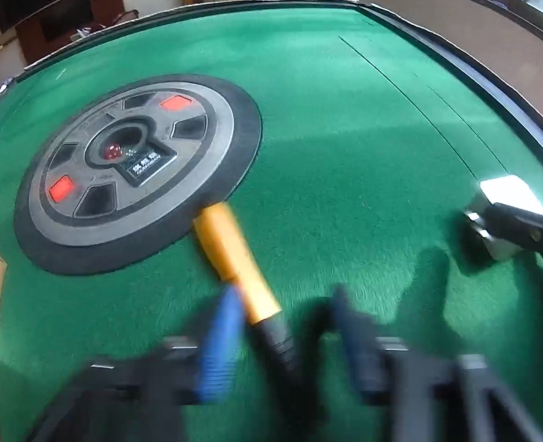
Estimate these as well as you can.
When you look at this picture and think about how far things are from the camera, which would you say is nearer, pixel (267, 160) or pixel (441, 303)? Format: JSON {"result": "pixel (441, 303)"}
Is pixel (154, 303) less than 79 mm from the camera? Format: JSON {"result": false}
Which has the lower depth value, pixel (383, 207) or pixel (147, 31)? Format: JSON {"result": "pixel (383, 207)"}
